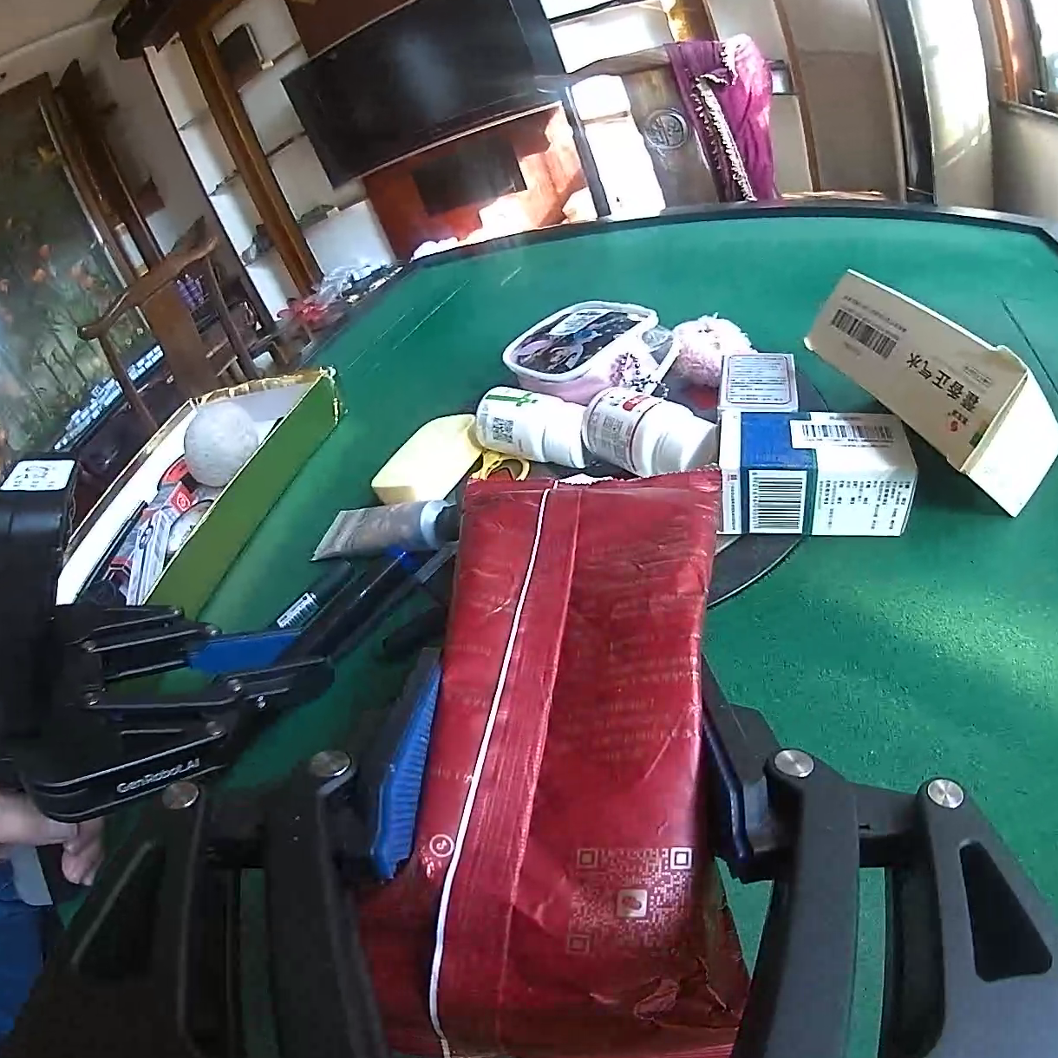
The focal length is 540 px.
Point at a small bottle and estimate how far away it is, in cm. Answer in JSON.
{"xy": [541, 428], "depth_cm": 25.0}
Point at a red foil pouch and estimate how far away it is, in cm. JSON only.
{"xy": [556, 913], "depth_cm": 6.9}
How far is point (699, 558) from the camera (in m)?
0.108
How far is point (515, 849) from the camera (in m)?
0.077
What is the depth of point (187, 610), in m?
0.270
